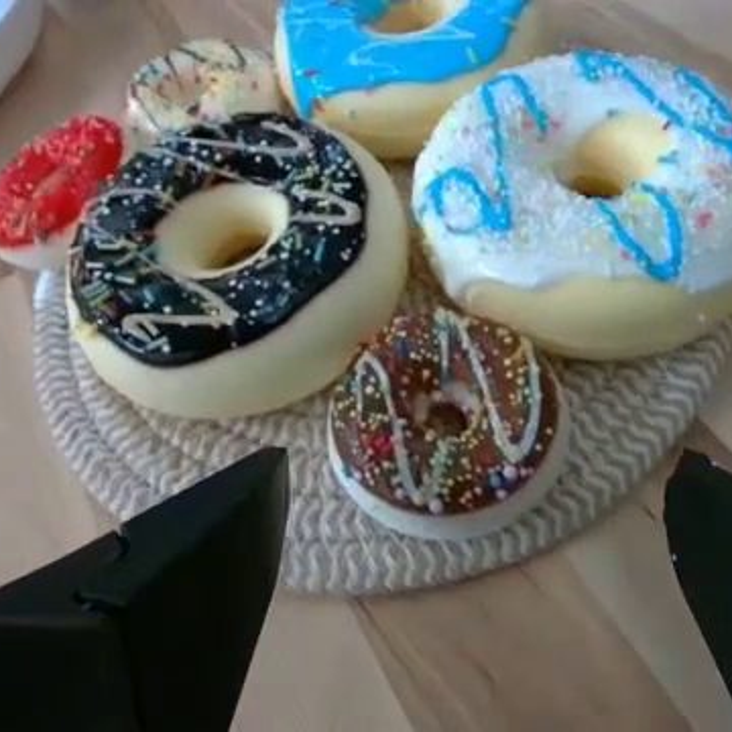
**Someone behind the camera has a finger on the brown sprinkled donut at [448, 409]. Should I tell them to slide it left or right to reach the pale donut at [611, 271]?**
Right

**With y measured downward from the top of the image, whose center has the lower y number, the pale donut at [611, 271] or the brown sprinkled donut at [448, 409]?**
The pale donut

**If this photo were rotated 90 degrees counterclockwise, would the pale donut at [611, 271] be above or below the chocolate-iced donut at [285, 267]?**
Above

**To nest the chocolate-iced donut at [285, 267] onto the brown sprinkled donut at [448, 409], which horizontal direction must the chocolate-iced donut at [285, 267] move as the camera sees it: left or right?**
Right

